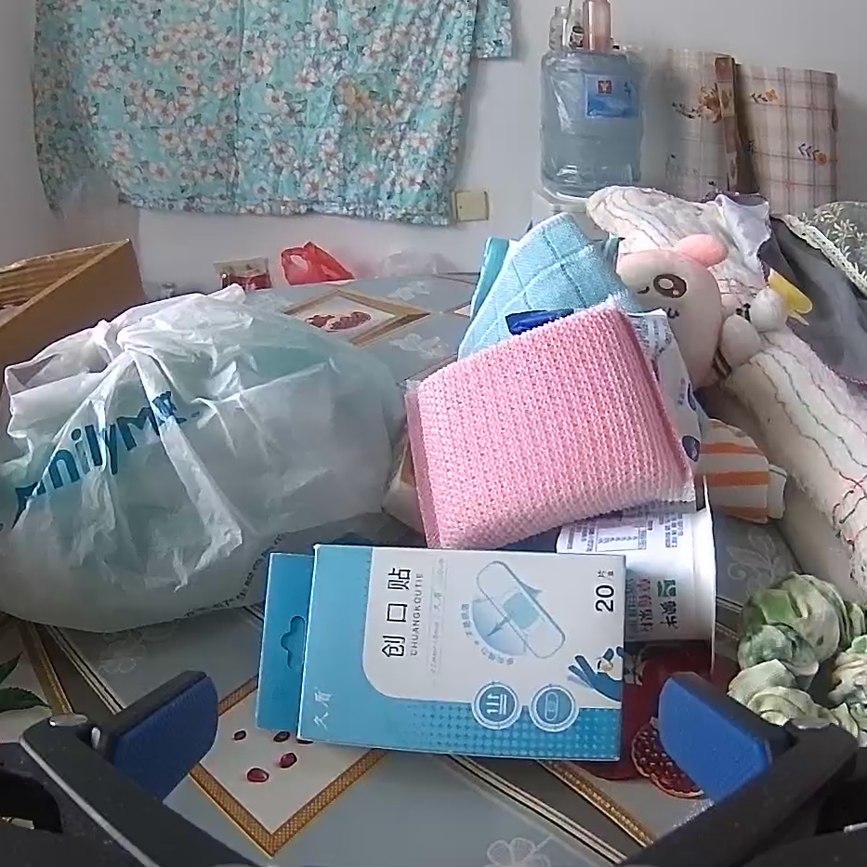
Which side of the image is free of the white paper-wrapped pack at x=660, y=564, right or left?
left
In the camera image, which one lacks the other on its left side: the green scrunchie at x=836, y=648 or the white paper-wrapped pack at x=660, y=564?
the white paper-wrapped pack
